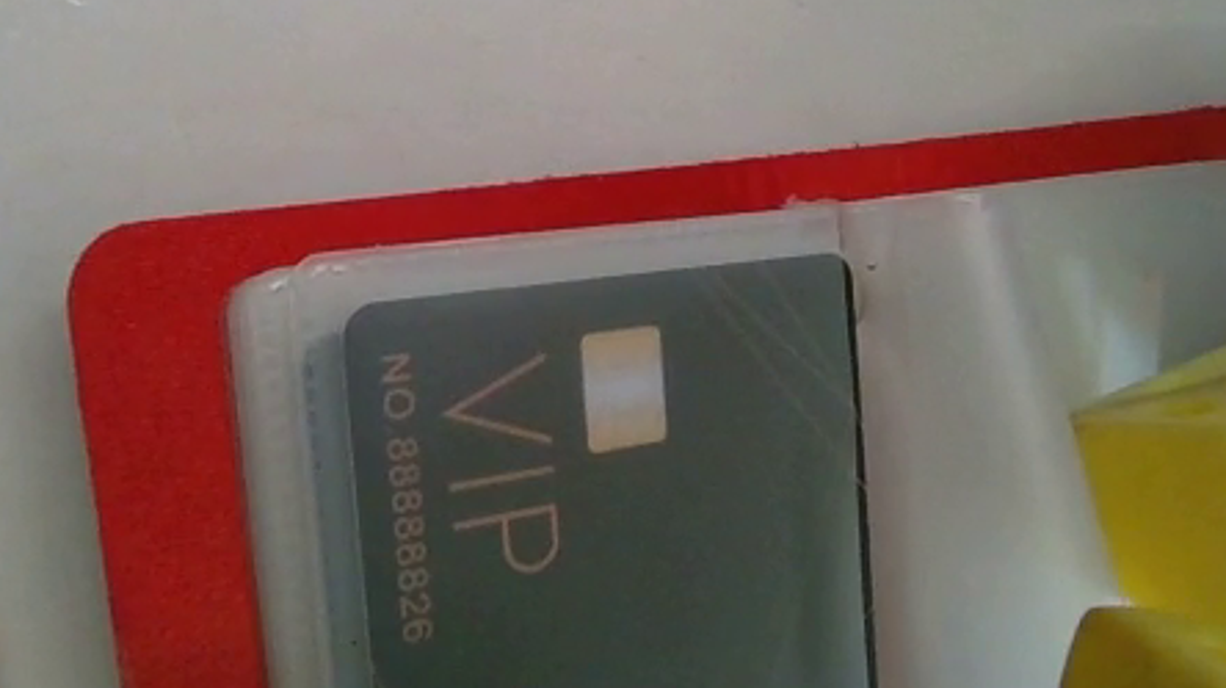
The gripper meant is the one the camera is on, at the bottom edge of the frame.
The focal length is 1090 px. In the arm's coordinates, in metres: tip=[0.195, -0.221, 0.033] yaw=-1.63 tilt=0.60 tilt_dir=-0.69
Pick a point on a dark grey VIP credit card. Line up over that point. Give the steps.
Dark grey VIP credit card: at (614, 553)
Where the gripper would land: (502, 654)
Offset right in the image ≈ 0.012 m
Offset up in the image ≈ 0.008 m
Image right, in the arm's axes = (cos(yaw), sin(yaw)) = (cos(-1.63), sin(-1.63)) = (-0.059, -0.998)
Image up, in the arm's axes = (-sin(yaw), cos(yaw)) = (0.998, -0.059)
Move = offset right · image right + offset up · image up = 0.012 · (-0.059, -0.998) + 0.008 · (0.998, -0.059) = (0.007, -0.012) m
Goal = tip + move = (0.195, -0.221) + (0.007, -0.012) = (0.202, -0.233) m
Distance to move = √(0.007² + (-0.012)²) = 0.014 m
Lined up already (within 0.02 m)? 0.014 < 0.02, so yes
